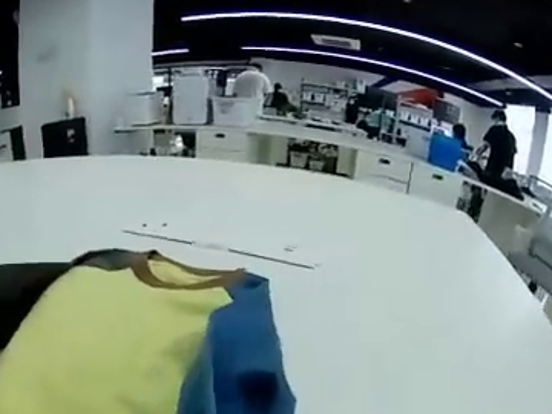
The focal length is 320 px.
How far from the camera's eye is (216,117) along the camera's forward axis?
2.309m

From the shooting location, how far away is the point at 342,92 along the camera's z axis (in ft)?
21.049

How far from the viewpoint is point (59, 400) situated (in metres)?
0.158

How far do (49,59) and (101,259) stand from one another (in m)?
2.844

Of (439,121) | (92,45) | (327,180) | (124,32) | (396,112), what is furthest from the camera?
(396,112)

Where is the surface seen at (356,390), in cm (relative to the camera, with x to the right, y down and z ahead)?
(7.3, 14.2, 22.9)

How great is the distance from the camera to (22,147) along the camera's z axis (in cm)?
243.0

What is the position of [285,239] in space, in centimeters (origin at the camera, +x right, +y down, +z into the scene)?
(1.5, 5.0, 49.1)

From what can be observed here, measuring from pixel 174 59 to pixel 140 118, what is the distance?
15.250ft

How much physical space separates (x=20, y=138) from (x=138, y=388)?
10.870ft

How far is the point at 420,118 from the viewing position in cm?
522.2

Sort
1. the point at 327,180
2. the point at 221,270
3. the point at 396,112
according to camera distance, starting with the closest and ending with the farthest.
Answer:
the point at 221,270 → the point at 327,180 → the point at 396,112

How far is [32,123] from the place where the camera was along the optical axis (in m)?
2.322

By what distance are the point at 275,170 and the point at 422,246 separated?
515mm

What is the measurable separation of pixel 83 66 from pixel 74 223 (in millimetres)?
2365

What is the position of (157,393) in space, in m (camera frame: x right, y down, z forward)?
(-0.083, 0.132, 0.191)

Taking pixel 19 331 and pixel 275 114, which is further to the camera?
pixel 275 114

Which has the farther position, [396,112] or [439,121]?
[396,112]

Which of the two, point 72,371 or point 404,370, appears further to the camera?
point 404,370

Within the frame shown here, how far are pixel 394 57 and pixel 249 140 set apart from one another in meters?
5.291

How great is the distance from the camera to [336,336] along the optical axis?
29.2cm

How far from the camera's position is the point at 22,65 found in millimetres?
2180

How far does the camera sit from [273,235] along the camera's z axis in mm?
505
